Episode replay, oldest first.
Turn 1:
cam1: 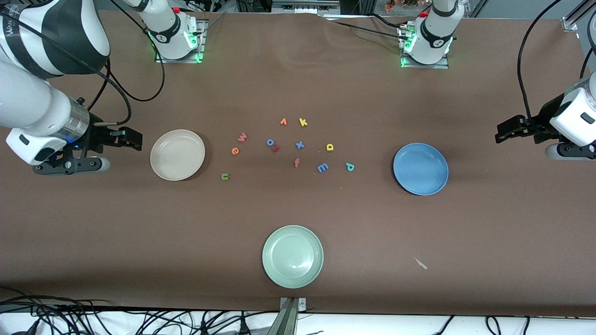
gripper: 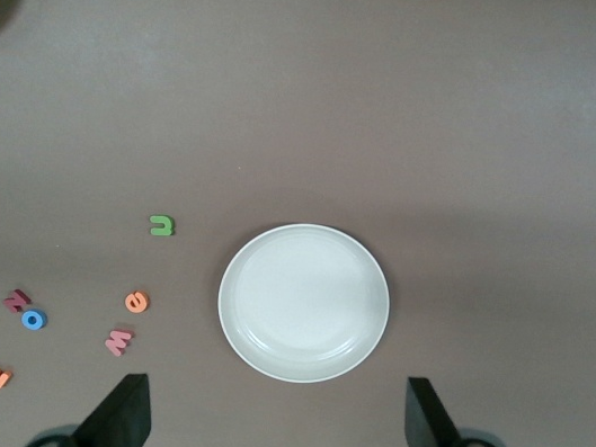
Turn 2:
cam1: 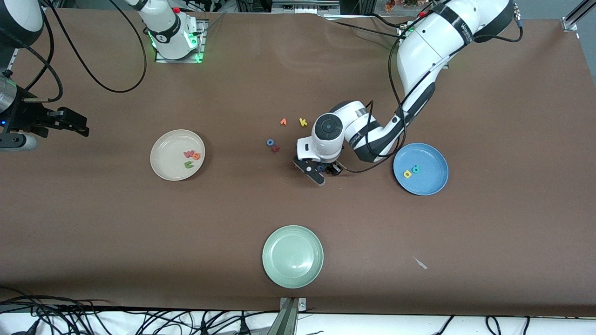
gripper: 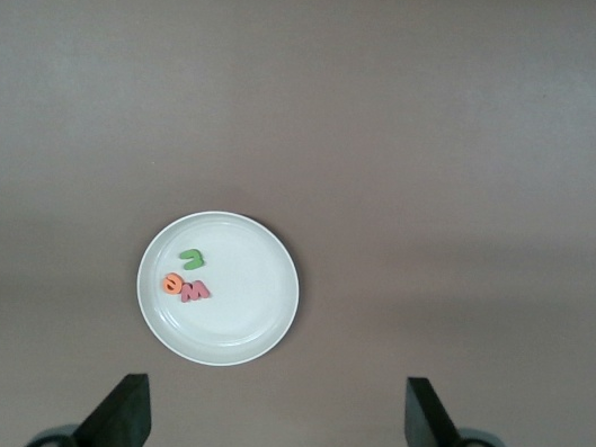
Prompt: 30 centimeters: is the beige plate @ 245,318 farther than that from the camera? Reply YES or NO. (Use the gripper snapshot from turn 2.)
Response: YES

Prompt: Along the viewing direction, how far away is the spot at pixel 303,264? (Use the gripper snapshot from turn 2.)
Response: Approx. 55.3 centimeters

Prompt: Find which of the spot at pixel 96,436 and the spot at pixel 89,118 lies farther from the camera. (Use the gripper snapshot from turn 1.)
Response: The spot at pixel 89,118

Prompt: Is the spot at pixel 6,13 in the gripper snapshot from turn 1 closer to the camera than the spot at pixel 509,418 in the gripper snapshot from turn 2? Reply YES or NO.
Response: YES

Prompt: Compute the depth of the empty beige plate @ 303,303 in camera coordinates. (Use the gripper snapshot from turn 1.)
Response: Approx. 52.4 centimeters

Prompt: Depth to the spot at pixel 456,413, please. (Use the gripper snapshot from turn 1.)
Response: Approx. 55.8 centimeters

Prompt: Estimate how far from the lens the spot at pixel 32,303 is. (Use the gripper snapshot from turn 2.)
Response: Approx. 57.1 centimeters

